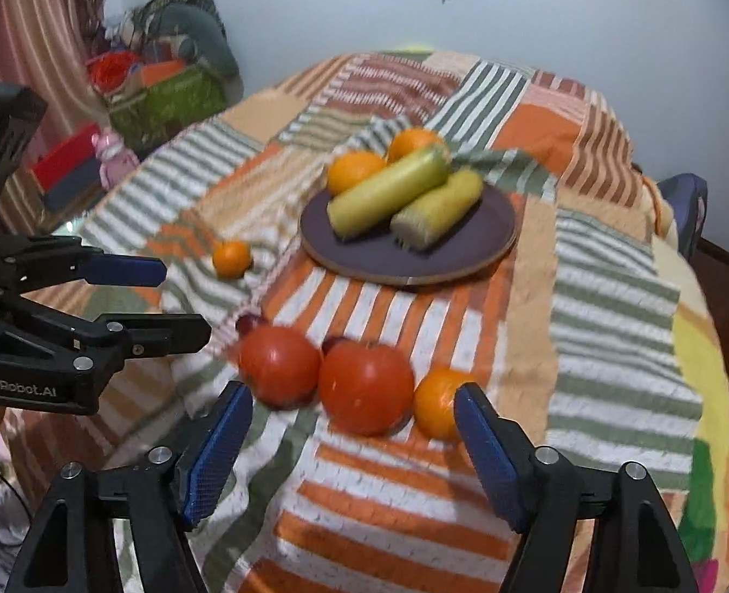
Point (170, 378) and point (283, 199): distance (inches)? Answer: 9.1in.
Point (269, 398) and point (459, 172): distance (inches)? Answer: 10.0in.
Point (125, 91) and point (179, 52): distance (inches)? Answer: 11.9in.
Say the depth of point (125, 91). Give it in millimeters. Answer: 1003mm.
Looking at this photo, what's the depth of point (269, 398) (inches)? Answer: 6.6in.
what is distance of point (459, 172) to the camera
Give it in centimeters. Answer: 29.3cm.
